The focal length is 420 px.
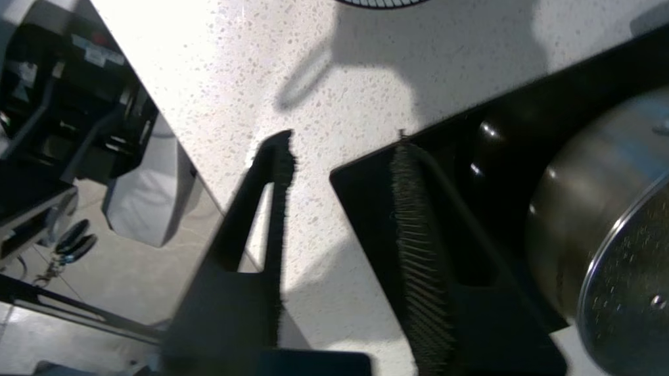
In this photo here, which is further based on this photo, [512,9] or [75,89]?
[75,89]

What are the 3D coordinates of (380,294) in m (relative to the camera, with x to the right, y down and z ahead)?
(0.049, 0.115, 0.469)

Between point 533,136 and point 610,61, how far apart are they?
8.5cm

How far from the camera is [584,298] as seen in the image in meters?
0.334

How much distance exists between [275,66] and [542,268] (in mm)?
285

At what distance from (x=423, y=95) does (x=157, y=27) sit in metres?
0.223

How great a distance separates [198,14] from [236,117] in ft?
0.282

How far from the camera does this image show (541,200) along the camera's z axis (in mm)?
373

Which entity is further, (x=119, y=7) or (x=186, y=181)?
(x=186, y=181)

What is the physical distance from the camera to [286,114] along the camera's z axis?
36.0cm

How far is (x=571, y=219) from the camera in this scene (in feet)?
1.110

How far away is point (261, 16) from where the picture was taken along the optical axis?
32.0 centimetres

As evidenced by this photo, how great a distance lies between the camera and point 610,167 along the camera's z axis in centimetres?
32.3

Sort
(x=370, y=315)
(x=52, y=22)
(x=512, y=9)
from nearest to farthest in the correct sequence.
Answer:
(x=512, y=9) → (x=370, y=315) → (x=52, y=22)

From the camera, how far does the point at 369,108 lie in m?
0.368

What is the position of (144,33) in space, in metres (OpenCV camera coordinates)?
(-0.146, -0.119, 0.313)

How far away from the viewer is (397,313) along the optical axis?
1.561 ft
